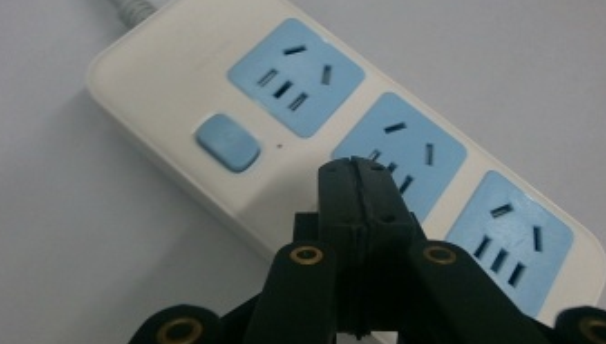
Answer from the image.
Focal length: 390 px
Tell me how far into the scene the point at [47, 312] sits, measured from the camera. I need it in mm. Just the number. 123
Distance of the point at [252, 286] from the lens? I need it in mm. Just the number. 133
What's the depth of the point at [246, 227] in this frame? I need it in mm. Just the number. 113
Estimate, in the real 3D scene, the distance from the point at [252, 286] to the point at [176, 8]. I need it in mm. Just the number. 96
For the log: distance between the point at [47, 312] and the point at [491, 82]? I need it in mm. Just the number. 193
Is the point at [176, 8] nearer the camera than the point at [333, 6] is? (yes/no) Yes
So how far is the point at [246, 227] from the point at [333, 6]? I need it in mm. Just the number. 116
